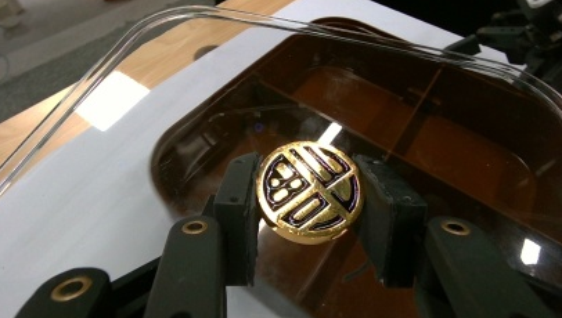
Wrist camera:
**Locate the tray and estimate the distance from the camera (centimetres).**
464,144, 29.1 cm

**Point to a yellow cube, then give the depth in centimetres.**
I don't see the yellow cube anywhere in the frame.

